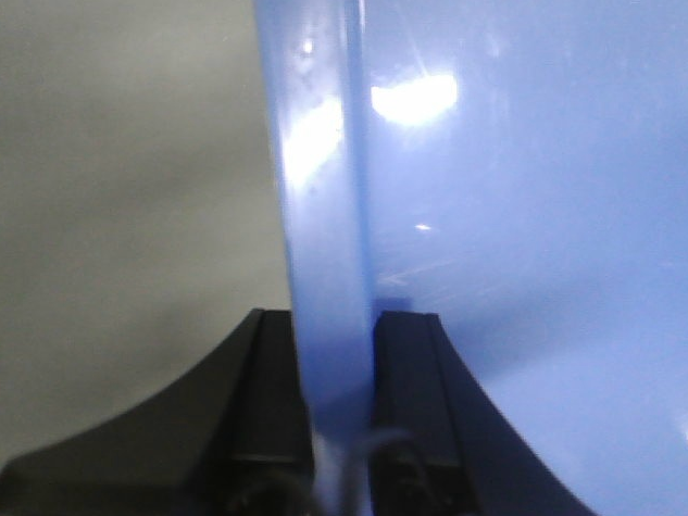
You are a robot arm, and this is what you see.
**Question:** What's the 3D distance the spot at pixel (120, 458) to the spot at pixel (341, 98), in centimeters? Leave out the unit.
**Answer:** 5.6

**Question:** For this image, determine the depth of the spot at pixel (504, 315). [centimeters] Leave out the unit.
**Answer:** 13.5

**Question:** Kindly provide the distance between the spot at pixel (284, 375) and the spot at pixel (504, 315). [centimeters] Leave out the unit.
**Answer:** 6.6

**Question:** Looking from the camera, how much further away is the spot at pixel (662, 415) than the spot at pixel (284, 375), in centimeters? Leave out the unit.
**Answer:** 5.6

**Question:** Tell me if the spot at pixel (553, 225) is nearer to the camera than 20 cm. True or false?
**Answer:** true

